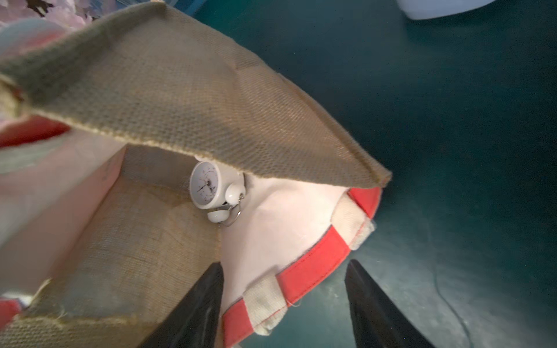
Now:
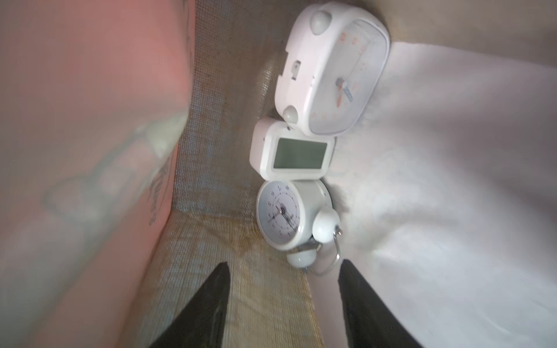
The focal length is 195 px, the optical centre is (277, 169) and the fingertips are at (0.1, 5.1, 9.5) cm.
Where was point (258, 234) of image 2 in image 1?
[188, 200]
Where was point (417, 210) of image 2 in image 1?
[284, 183]
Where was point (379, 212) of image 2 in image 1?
[268, 186]
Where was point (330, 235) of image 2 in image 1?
[237, 199]
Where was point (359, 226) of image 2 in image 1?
[256, 195]
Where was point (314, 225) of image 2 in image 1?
[226, 192]
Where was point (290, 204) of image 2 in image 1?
[214, 179]
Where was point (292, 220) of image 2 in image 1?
[214, 190]
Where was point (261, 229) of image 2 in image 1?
[192, 197]
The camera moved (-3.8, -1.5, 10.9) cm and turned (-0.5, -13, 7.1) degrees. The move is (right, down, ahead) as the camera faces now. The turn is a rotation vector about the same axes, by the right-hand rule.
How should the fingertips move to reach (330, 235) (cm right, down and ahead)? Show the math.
In image 1: (237, 199)
Lens distortion: small
Corrected for the turn = (237, 199) rotated by (0.5, 13, -7.1) degrees = (286, 199)
Disparity in x = 286 - 330 = -44 px
Pixels from centre = 286 - 277 = 9 px
Depth = (focal length × move right - pixels from centre × move ahead) / disparity = (195 × (-3.8) - 9 × 10.9) / (-44) = (-741 - 98.1) / (-44) = -839.1 / (-44) = 19.1 cm
Right of the camera ≈ 5.2 cm
Down from the camera ≈ 6.0 cm
Offset = (right, down, depth) - fingertips = (5.2, 6.0, 19.1) - (0.1, 5.1, 9.5) = (5.1, 0.9, 9.6) cm
Between the fingers? no
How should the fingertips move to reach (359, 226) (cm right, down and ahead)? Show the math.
In image 1: (256, 195)
Lens distortion: small
Corrected for the turn = (256, 195) rotated by (0.5, 13, -7.1) degrees = (304, 193)
Disparity in x = 304 - 359 = -55 px
Pixels from centre = 304 - 277 = 27 px
Depth = (focal length × move right - pixels from centre × move ahead) / disparity = (195 × (-3.8) - 27 × 10.9) / (-55) = (-741 - 294.3) / (-55) = -1035.3 / (-55) = 18.8 cm
Right of the camera ≈ 7.9 cm
Down from the camera ≈ 5.2 cm
Offset = (right, down, depth) - fingertips = (7.9, 5.2, 18.8) - (0.1, 5.1, 9.5) = (7.8, 0.1, 9.3) cm
Between the fingers? no
